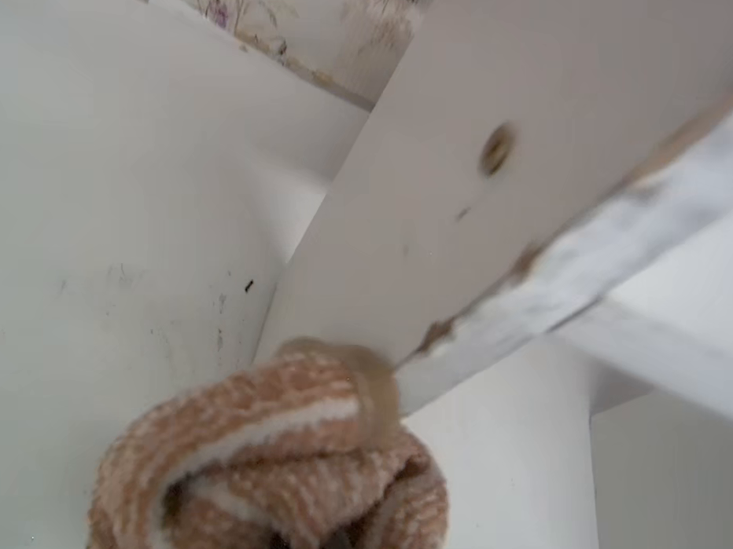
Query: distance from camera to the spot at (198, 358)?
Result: Roughly 302 mm.
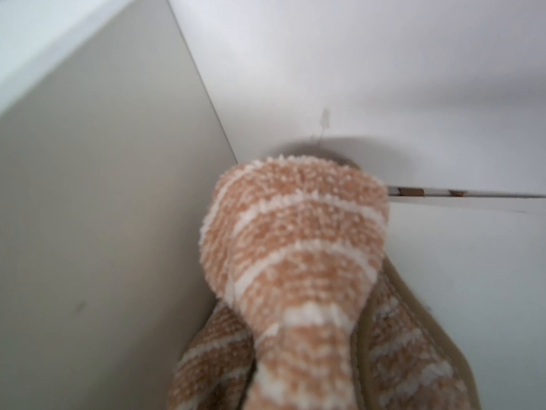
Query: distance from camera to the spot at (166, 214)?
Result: Roughly 76 mm.
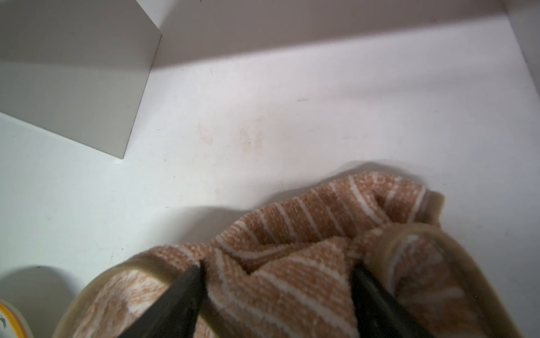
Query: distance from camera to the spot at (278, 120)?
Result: Roughly 146 mm.
